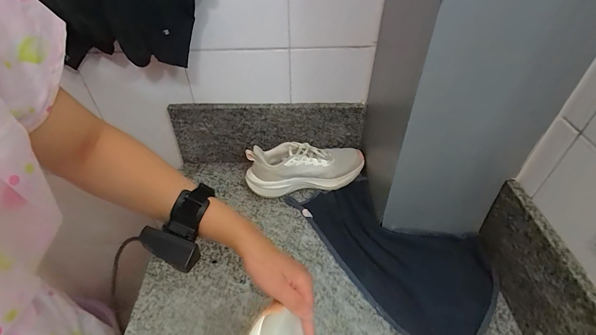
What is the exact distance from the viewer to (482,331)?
0.478 meters

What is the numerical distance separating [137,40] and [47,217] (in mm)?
333

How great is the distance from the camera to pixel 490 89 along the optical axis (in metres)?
0.610

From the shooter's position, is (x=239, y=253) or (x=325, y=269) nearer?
(x=239, y=253)

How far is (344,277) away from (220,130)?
1.268ft

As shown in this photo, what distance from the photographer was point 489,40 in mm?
498

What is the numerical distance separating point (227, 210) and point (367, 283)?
283mm

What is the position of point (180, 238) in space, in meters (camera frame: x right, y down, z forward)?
(-0.137, 0.083, 0.371)

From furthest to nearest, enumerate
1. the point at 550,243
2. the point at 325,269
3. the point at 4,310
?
the point at 325,269 → the point at 550,243 → the point at 4,310

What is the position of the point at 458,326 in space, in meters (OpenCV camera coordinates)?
(0.241, 0.239, 0.480)

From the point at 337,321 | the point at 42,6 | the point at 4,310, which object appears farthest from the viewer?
the point at 337,321

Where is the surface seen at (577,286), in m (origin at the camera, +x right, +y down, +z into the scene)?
(0.341, 0.145, 0.389)

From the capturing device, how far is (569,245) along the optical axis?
0.402 meters

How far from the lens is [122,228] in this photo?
941mm

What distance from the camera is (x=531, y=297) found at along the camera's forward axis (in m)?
0.459

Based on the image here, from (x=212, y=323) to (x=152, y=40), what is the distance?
445 millimetres

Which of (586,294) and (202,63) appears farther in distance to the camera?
(202,63)

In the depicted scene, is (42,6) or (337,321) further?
(337,321)

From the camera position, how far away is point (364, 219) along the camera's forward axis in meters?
0.610

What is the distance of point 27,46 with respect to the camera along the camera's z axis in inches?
10.55

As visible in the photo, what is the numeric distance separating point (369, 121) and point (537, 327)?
0.472 meters

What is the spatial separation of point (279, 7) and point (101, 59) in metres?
0.340

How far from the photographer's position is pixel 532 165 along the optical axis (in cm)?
47.8
